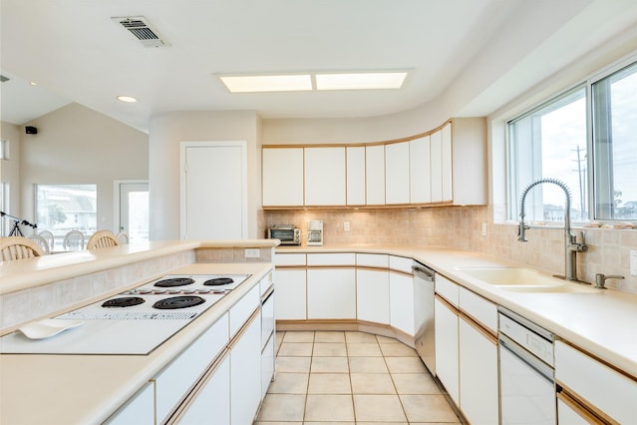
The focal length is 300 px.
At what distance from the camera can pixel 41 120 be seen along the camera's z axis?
6.29 meters

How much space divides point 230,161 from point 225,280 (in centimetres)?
197

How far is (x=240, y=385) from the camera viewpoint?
4.85 ft

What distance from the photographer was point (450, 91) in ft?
8.93

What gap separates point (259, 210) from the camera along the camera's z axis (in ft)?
11.5

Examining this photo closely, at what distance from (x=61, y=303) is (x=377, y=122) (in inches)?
131

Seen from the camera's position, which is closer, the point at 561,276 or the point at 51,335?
the point at 51,335

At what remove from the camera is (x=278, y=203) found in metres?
3.60

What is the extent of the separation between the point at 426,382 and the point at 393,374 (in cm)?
25

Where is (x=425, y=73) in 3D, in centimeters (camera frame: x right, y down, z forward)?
(90, -117, 251)

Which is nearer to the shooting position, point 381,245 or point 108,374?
point 108,374

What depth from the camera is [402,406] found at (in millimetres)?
1984

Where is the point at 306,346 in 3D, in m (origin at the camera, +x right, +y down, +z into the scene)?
(-0.12, 1.31, 2.91)

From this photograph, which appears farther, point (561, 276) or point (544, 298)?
point (561, 276)

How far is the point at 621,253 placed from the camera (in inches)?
55.3

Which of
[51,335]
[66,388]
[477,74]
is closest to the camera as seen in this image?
[66,388]

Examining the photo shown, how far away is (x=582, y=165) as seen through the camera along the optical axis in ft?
6.00

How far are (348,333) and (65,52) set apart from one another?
3.45 meters

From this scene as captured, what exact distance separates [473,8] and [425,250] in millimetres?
2078

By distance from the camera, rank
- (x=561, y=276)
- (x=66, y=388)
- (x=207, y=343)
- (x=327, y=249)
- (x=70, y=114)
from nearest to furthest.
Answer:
(x=66, y=388)
(x=207, y=343)
(x=561, y=276)
(x=327, y=249)
(x=70, y=114)

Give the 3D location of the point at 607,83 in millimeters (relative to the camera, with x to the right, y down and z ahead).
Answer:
(1576, -704, 1627)

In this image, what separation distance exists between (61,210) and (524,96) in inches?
315

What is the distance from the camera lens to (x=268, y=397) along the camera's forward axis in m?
2.09
